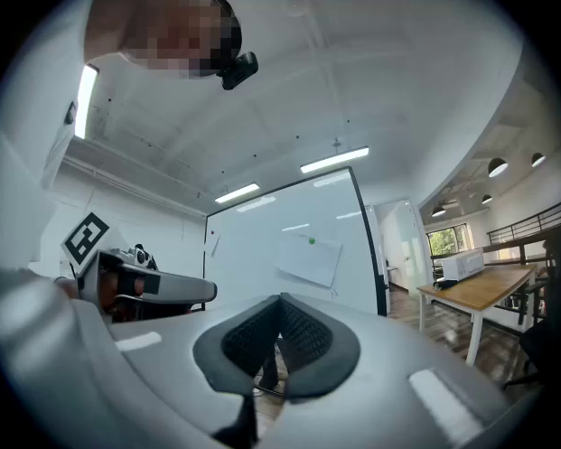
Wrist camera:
Of the spot at pixel 306,149 and the spot at pixel 176,124, which one is farther from the camera?
Answer:
The spot at pixel 306,149 is more distant.
Locate any paper with one point.
Answer:
310,260
